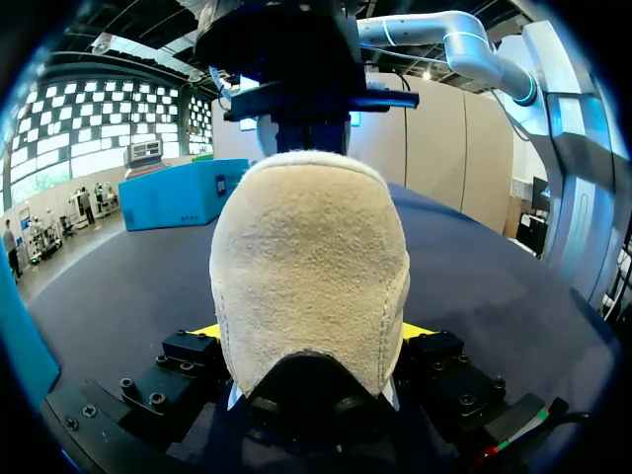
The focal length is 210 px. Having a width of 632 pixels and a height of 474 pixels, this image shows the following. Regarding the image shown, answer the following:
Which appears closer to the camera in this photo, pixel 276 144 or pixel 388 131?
pixel 276 144

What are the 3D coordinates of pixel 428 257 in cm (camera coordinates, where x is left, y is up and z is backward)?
(-15.3, -2.1, -25.1)

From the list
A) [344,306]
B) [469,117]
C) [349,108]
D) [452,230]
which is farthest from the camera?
[469,117]

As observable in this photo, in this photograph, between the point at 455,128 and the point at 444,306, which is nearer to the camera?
the point at 444,306

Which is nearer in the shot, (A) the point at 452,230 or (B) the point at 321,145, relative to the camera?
(B) the point at 321,145

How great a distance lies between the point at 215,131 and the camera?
85.26 inches

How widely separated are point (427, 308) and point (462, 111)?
106.06 inches

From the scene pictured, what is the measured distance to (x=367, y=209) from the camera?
5.6 centimetres

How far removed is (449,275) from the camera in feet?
0.678

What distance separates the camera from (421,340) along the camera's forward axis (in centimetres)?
7.0

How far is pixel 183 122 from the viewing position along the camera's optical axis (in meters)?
4.521

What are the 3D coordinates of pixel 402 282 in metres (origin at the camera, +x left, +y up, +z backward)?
(-0.028, -0.013, -0.061)

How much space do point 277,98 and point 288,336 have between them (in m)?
0.124

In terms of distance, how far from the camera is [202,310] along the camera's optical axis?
0.168m

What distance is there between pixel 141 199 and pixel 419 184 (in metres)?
2.374

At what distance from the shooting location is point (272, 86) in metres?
0.098

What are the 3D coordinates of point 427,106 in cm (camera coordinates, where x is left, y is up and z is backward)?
(-123.6, 149.0, -168.6)

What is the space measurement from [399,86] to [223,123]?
82.77 inches

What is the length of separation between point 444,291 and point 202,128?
6.999 meters

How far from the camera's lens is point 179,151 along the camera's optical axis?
15.299 feet

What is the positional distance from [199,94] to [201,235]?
23.258 feet

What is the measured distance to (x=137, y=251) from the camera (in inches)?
11.56

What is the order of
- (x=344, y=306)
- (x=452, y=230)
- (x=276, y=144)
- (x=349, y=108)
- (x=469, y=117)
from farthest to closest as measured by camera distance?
(x=469, y=117), (x=452, y=230), (x=276, y=144), (x=349, y=108), (x=344, y=306)
